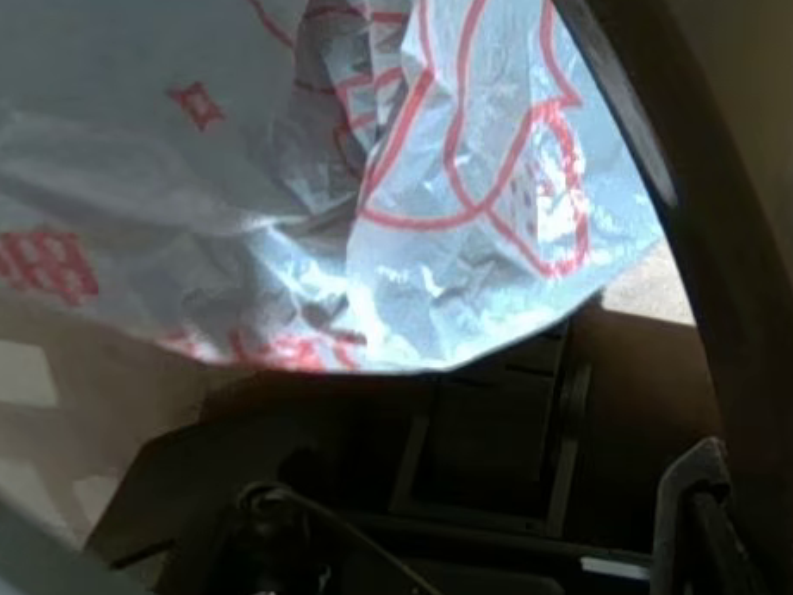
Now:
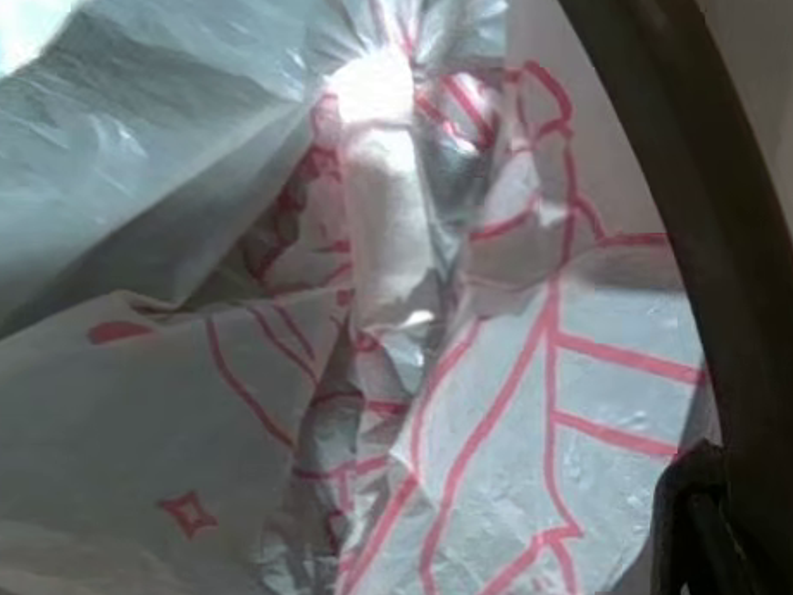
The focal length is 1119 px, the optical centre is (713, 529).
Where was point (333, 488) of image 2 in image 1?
[340, 103]
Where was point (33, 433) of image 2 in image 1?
[33, 21]
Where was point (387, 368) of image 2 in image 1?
out of view
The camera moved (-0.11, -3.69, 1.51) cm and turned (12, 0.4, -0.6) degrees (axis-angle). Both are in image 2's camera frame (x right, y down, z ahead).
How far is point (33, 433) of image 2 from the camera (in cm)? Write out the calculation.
Match in image 1: (33, 21)
Lens distortion: too large to triangulate
Estimated depth ≈ 22.8 cm
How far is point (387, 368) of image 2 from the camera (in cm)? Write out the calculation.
Match in image 1: out of view, so can't triangulate
Estimated depth ≈ 27.9 cm
